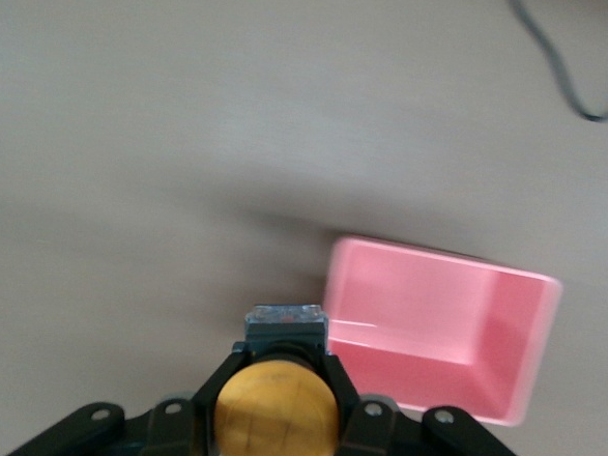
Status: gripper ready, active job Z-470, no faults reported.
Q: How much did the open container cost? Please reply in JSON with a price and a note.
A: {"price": null, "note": "The photo doesn't show what it cost, so I can't tell."}
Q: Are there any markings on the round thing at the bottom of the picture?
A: Yes, it has faint darker lines across its surface.
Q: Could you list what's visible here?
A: Pink bin, round yellow object, black gripper, dark cable
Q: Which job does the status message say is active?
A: Z-470
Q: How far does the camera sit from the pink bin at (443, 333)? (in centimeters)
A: 33.5
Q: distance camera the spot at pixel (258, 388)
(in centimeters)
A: 12.2
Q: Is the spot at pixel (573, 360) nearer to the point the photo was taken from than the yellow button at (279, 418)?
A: Nope.
